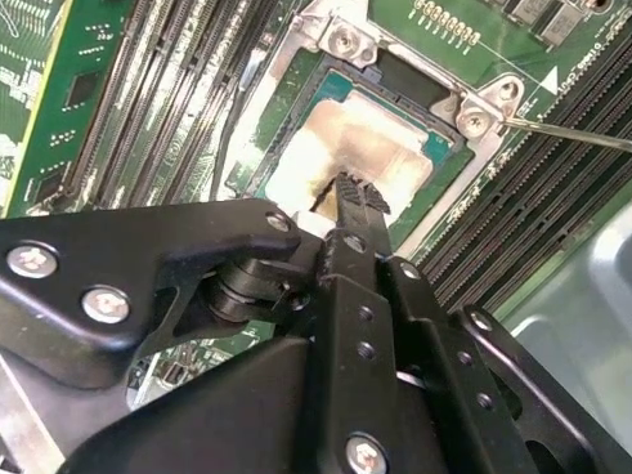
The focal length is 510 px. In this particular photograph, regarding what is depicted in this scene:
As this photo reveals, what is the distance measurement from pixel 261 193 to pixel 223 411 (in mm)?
112

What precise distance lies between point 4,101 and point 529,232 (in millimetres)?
178

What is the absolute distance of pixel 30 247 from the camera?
0.231 ft

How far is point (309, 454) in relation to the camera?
0.06 metres

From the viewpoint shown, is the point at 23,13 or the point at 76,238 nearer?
the point at 76,238

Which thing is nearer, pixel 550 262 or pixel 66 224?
pixel 66 224

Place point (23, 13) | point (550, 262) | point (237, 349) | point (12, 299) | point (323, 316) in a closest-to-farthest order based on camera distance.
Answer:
point (12, 299) < point (323, 316) < point (23, 13) < point (550, 262) < point (237, 349)

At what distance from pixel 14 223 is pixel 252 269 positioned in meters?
0.05

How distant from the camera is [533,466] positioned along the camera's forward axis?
0.246 feet

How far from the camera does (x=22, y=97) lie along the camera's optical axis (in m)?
0.16

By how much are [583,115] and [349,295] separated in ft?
0.36

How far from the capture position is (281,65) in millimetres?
149

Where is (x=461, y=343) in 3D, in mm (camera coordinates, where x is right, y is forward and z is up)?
(28, 99, -21)

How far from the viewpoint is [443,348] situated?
0.09m

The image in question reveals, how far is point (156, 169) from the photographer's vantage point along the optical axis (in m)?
0.17

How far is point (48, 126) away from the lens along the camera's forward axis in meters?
0.13

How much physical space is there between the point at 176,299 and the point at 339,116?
0.08 m

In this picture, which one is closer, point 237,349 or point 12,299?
point 12,299

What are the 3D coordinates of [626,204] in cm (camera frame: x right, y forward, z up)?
(10.8, 17.6, 1.1)

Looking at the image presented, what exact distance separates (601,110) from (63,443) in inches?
6.53

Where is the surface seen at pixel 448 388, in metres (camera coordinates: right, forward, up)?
(0.022, 0.085, -0.025)

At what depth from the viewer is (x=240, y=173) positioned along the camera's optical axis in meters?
0.17

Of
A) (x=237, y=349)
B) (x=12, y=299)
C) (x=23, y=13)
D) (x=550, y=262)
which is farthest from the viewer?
(x=237, y=349)
